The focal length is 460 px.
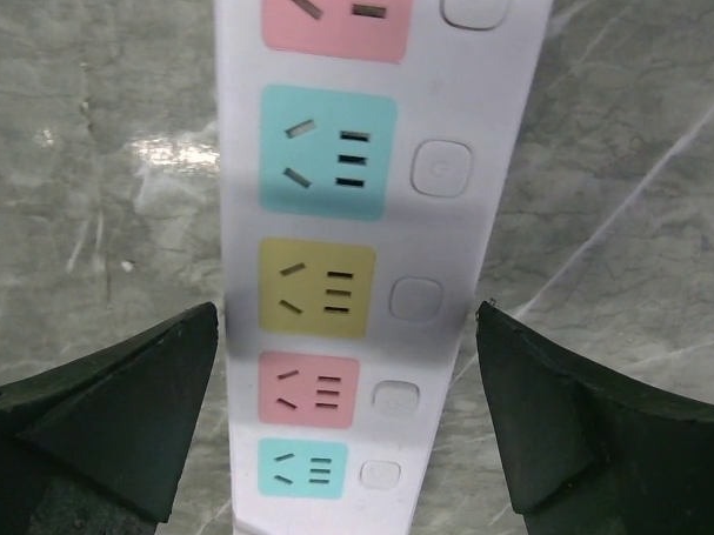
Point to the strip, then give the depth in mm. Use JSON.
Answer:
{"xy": [364, 215], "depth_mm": 129}

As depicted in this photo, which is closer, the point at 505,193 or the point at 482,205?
the point at 482,205

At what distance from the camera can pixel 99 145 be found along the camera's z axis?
0.150 metres

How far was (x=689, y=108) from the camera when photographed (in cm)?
14.3

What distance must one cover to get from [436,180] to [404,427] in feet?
0.310

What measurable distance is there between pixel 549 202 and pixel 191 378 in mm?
128

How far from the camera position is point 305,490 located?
0.616 feet

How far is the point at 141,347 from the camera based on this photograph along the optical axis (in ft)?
0.346

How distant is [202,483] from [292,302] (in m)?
0.147

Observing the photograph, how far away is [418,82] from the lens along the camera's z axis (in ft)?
0.366

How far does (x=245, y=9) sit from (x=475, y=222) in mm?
79

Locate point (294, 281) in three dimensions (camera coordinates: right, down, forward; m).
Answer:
(-0.019, 0.004, 0.140)

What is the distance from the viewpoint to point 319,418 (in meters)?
0.168

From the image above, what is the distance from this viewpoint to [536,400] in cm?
9.8

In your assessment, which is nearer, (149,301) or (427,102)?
(427,102)

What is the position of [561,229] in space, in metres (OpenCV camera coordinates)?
(0.073, -0.013, 0.164)

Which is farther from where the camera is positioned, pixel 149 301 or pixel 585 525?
pixel 149 301

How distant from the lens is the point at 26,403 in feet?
0.236
